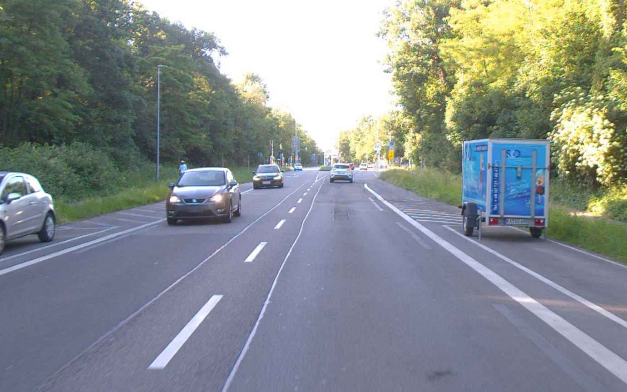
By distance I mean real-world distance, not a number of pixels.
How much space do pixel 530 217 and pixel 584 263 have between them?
3.65 meters

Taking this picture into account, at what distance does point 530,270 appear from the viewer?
10.9m

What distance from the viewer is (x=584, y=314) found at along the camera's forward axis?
7710 millimetres

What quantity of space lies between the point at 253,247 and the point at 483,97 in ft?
112

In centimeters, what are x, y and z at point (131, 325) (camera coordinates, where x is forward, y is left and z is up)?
(714, 173, -117)

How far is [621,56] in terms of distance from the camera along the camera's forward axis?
2632cm

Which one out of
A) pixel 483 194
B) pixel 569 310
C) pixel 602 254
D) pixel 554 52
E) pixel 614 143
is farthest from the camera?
pixel 554 52

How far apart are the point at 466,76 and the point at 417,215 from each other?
1168 inches

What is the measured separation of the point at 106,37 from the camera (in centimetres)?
4921

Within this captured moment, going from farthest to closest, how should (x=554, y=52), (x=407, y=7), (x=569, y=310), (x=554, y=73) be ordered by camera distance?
(x=407, y=7), (x=554, y=52), (x=554, y=73), (x=569, y=310)

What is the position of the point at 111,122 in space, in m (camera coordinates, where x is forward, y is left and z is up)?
(49.40, 13.43, 4.64)

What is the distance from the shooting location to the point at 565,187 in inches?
1131

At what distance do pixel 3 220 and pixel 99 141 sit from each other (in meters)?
35.0

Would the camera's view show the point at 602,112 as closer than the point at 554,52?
Yes

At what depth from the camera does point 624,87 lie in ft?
84.2

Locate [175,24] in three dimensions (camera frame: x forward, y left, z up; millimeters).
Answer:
(79233, 14827, 17642)

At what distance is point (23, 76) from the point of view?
127ft

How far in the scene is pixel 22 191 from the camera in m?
14.7

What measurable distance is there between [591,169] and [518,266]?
58.2ft

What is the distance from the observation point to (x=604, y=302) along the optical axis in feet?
27.2

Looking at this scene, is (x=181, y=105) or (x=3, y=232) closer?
(x=3, y=232)

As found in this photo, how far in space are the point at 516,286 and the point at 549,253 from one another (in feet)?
13.8

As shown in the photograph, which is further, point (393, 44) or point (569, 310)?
point (393, 44)
